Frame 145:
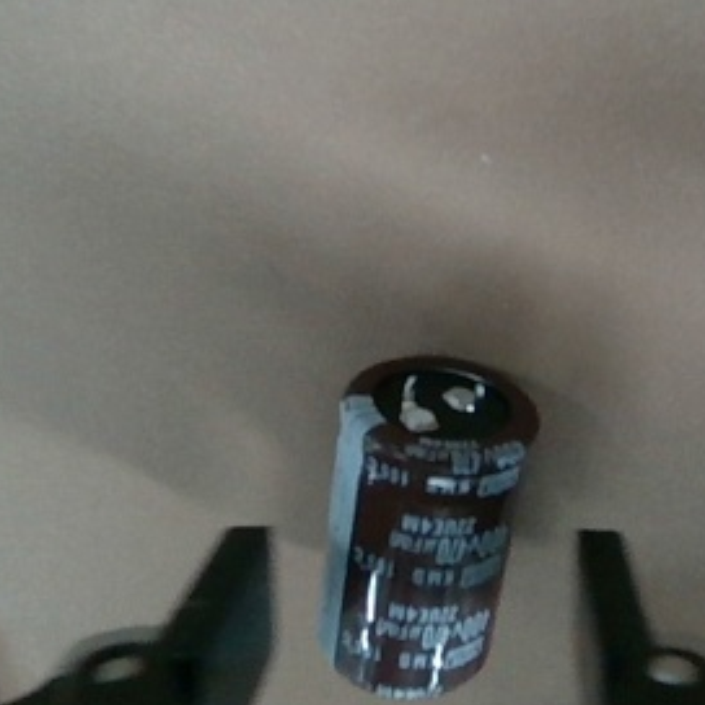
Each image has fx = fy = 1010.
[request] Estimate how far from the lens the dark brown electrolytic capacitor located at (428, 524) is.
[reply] Around 14.4cm.
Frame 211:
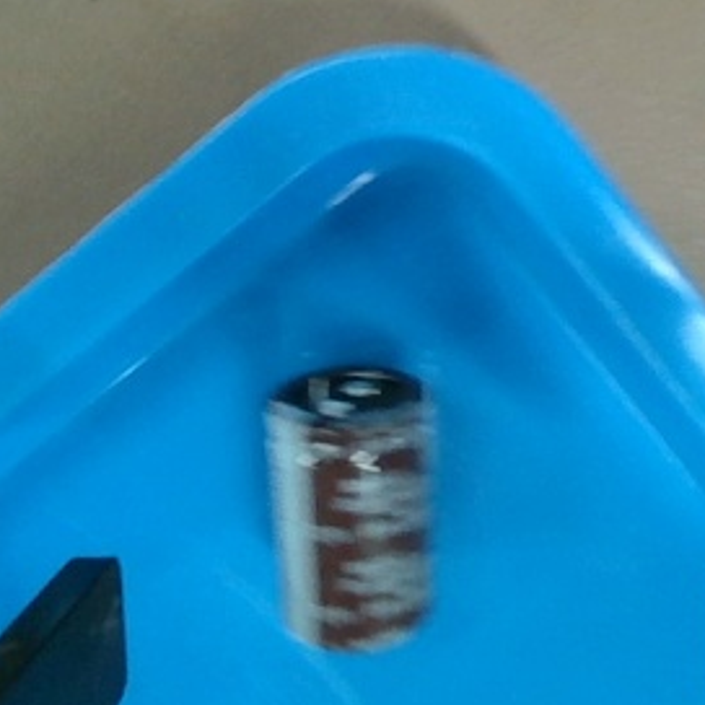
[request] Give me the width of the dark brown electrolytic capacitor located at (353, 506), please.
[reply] Around 2.9cm.
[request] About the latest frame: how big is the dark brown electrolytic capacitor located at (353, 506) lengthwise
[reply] Around 5.3cm.
